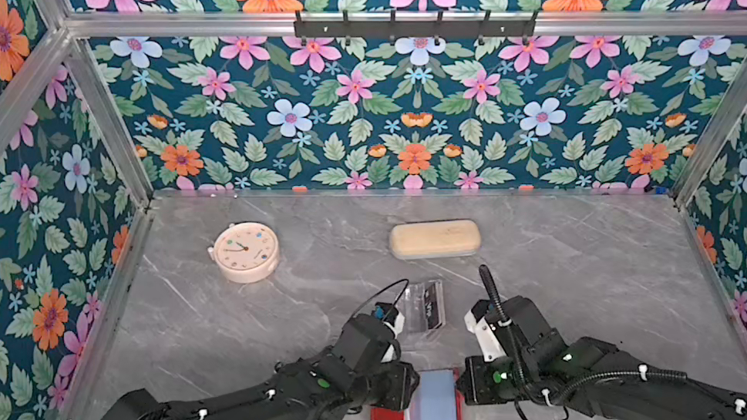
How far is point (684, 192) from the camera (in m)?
1.235
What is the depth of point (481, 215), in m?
1.208
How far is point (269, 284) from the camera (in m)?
1.088
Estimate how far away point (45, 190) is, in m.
0.947
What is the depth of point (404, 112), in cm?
112.0
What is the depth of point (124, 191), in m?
1.227
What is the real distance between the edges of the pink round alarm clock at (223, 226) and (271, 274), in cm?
14.9
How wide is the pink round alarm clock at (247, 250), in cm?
13.3
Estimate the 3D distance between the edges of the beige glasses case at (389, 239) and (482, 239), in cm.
18.0
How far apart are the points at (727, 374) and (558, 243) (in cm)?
37.2
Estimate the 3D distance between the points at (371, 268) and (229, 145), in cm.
39.5
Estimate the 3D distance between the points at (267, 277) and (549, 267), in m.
0.555
